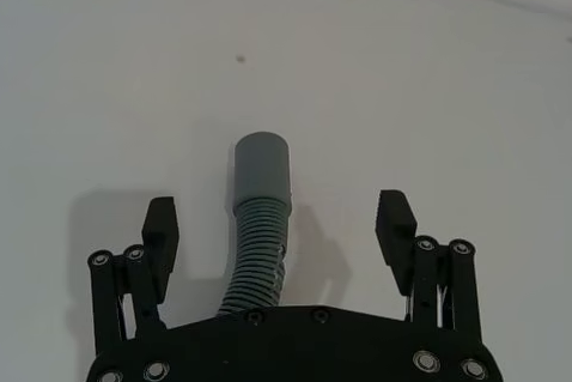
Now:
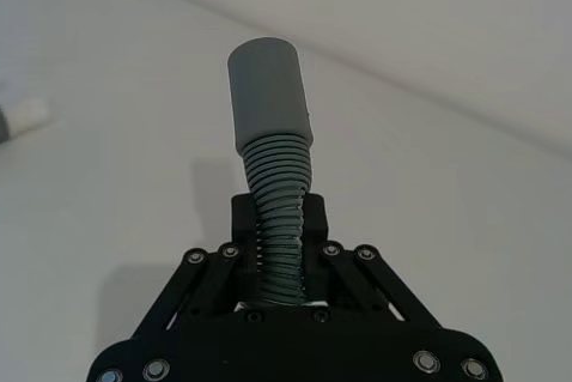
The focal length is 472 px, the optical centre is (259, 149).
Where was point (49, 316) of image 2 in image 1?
[4, 281]
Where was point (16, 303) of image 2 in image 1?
out of view
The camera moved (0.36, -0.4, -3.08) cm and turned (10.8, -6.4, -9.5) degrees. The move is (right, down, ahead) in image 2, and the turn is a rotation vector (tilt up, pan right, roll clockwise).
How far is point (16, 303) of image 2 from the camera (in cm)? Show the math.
Same point in image 1: out of view, so can't triangulate
Estimated depth ≈ 26.9 cm
